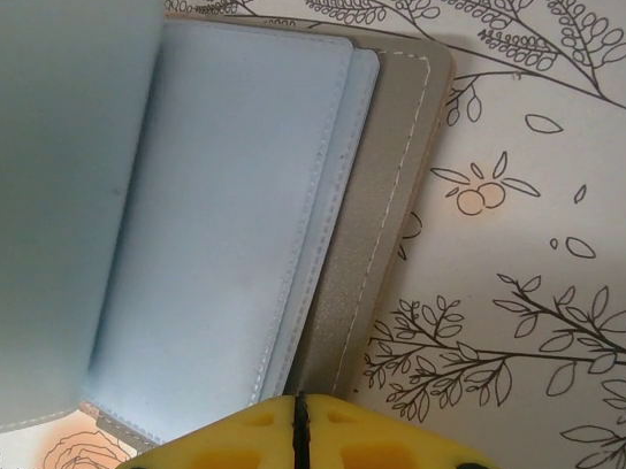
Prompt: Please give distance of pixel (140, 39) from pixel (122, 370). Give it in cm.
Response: My estimate is 7.3 cm.

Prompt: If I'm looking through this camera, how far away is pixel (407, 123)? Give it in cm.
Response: 8.5 cm or so.

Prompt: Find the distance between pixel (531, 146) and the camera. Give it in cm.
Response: About 8.5 cm from the camera.

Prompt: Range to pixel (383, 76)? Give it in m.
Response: That's 0.085 m.

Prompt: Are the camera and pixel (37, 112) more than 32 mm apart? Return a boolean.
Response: True

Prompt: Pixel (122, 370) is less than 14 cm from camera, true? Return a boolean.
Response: True

